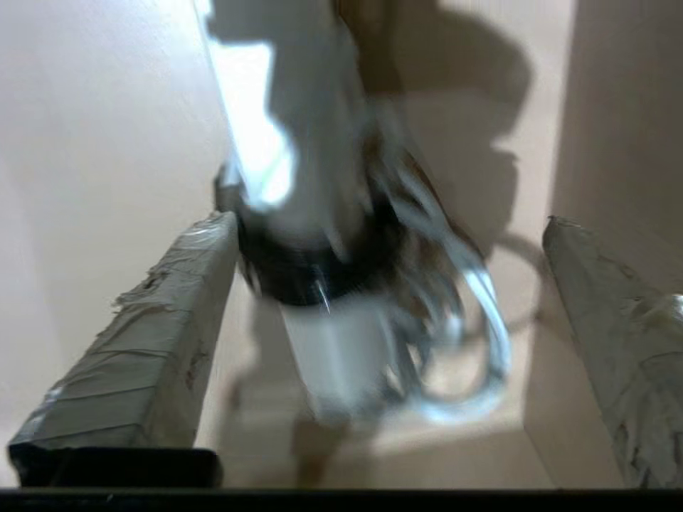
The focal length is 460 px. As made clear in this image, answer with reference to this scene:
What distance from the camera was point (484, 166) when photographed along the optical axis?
0.566 feet

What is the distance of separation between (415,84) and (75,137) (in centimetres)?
11.4

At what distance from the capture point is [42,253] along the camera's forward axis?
17.0 centimetres

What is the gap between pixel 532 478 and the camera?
0.791 feet

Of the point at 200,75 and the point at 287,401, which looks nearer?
the point at 200,75

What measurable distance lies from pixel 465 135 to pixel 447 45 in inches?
1.24

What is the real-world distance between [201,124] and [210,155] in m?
0.01

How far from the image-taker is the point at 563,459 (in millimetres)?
218

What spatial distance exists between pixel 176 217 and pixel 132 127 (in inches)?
1.35

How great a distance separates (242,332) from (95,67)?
116 millimetres

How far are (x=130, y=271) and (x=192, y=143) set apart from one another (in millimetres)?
58

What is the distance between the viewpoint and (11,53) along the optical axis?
0.14 meters

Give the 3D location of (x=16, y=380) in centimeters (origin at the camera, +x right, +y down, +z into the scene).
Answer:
(-13.8, 5.3, 19.7)

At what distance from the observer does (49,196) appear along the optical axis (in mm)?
161

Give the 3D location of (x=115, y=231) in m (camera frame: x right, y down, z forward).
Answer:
(-0.082, -0.009, 0.169)

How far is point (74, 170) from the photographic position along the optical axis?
15.7cm

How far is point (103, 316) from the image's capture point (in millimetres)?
186

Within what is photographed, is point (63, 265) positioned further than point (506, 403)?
No

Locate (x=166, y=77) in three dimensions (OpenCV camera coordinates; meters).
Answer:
(-0.055, -0.056, 0.146)

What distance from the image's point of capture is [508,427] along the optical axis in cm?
25.1
